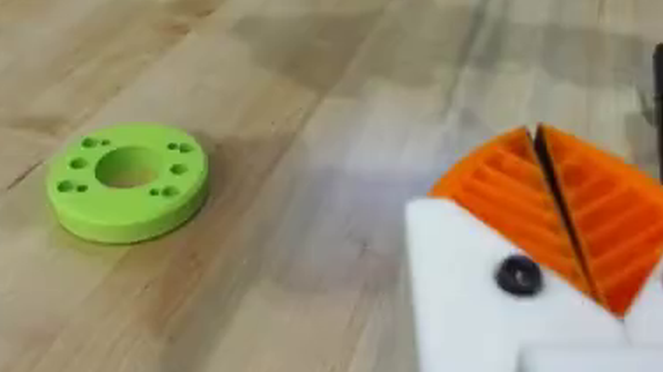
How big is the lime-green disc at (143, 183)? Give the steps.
Actual size: about 8.7 cm
Edges: (46, 183), (207, 183)
Size in the image = 207 - 46 = 161 px
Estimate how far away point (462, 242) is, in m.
0.125
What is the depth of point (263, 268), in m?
0.348
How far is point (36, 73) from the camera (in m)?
0.471
